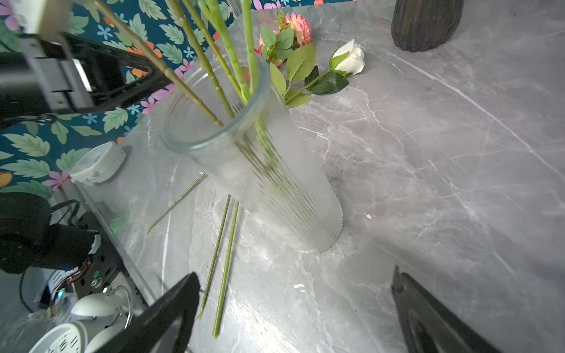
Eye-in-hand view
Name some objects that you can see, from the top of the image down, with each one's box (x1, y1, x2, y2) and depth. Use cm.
- dark ribbed vase: [391, 0, 464, 52]; 31.9 cm
- pink flower: [285, 13, 313, 46]; 41.6 cm
- white rose: [330, 39, 365, 75]; 33.7 cm
- white plastic object: [70, 141, 126, 186]; 42.9 cm

